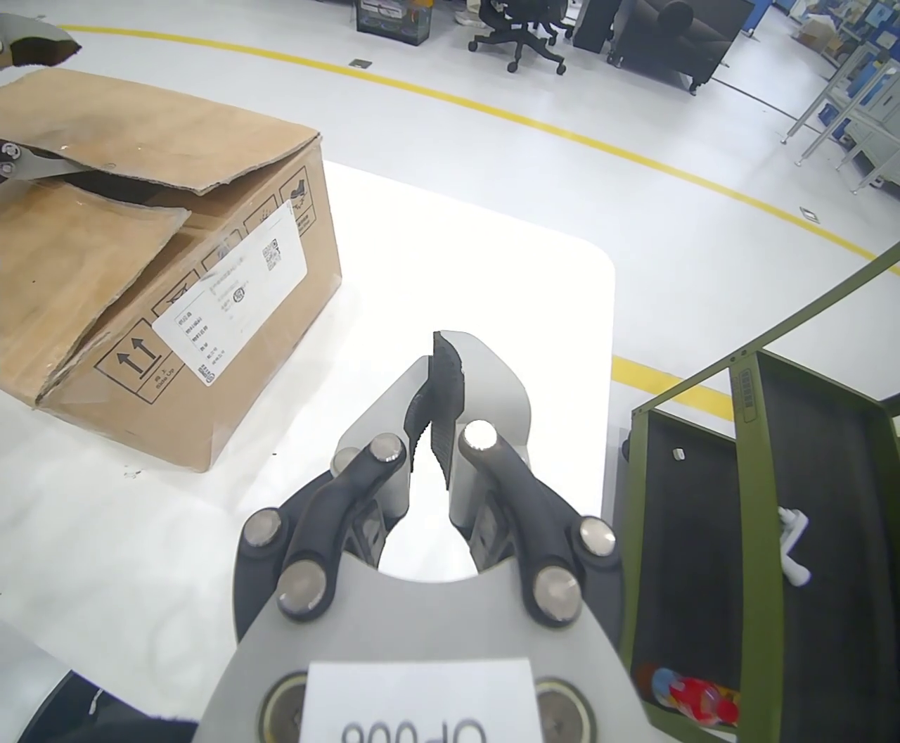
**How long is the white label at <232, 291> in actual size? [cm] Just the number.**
12.6

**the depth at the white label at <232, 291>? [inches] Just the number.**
9.0

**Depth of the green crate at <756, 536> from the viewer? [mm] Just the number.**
465

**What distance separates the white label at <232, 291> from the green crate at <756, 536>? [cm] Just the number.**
73.3

